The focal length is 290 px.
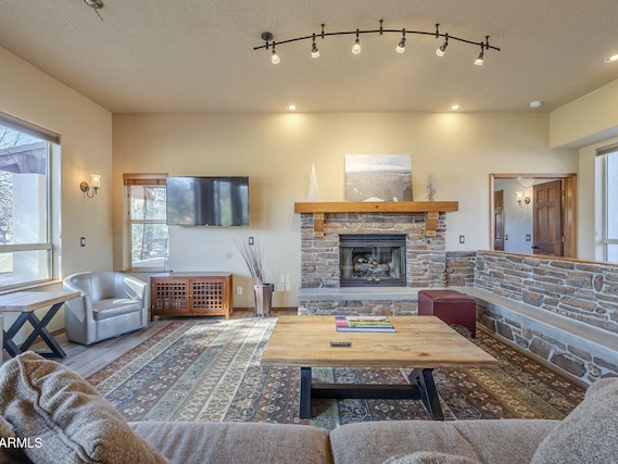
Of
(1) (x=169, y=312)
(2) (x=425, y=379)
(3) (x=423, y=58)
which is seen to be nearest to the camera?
(2) (x=425, y=379)

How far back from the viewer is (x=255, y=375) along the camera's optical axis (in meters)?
2.45

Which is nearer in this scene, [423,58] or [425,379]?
[425,379]

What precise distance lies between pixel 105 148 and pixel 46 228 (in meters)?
1.44

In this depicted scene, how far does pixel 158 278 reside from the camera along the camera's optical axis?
3993 mm

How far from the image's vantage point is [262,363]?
1.71 meters

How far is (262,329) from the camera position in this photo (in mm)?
3539

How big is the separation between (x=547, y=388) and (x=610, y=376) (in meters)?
0.41

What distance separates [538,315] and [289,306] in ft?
9.88

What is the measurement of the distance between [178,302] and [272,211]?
182 centimetres

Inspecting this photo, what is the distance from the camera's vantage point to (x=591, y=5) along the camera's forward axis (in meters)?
2.26

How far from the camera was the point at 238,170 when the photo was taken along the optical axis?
4371 millimetres

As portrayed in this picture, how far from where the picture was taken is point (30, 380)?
2.34 feet

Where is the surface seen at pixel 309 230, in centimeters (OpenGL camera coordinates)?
(0, 1, -428)

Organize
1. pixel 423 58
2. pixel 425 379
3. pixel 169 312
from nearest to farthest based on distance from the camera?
1. pixel 425 379
2. pixel 423 58
3. pixel 169 312

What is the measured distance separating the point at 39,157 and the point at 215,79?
7.27 feet

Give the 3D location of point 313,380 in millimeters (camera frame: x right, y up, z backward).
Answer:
(37, -1224, -2362)

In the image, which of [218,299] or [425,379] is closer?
[425,379]

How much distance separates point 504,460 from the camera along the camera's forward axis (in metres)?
0.93

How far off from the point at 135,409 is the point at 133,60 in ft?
10.6

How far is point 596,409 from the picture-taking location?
70cm

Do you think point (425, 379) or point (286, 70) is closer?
point (425, 379)

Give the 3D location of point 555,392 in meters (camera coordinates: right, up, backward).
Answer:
(1.87, -1.22, -2.17)
